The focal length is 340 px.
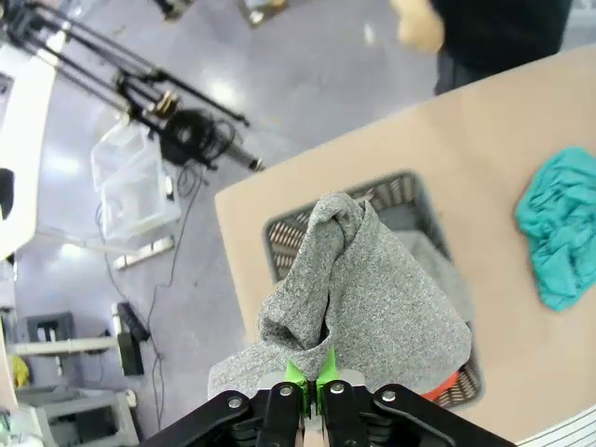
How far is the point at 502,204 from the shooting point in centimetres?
44.4

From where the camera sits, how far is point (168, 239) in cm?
173.3

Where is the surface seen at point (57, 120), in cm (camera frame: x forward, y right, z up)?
(257.9, -231.0, 99.1)

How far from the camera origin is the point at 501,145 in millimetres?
456

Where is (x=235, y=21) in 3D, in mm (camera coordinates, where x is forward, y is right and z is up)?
(1893, -396, 1299)

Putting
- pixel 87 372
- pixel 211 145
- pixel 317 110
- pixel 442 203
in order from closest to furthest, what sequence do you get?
pixel 442 203 < pixel 317 110 < pixel 211 145 < pixel 87 372

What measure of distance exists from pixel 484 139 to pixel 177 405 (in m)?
1.850

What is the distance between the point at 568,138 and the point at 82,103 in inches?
125.96

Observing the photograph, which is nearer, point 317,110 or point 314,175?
point 314,175

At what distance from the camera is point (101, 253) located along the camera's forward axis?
77.98 inches

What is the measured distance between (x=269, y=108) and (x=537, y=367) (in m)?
1.588

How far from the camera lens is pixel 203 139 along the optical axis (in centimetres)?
175.7

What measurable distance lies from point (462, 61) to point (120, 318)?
79.54 inches

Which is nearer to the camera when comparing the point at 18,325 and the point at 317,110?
the point at 317,110

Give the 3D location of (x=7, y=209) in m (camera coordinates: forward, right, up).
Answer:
(1.060, -1.232, 0.060)

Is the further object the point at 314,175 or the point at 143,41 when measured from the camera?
the point at 143,41

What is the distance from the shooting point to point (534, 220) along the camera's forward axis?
0.394m

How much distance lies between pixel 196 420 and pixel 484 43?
2.222 ft

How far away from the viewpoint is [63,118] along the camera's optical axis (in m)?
2.523

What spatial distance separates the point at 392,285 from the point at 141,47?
283.7cm

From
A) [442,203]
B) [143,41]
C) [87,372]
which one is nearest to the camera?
[442,203]

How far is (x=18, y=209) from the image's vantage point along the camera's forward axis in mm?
1048

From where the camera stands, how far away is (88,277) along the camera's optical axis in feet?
6.609
